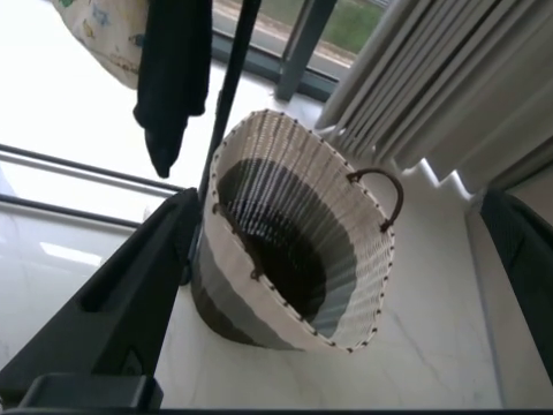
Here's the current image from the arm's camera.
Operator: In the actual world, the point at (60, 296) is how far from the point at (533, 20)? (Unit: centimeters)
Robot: 143.2
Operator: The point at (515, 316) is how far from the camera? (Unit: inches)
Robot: 45.8
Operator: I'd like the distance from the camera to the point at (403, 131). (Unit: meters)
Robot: 1.329
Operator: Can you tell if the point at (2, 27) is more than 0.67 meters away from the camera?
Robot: Yes
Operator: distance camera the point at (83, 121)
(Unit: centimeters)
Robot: 109.2
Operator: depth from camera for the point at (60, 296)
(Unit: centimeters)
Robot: 91.5
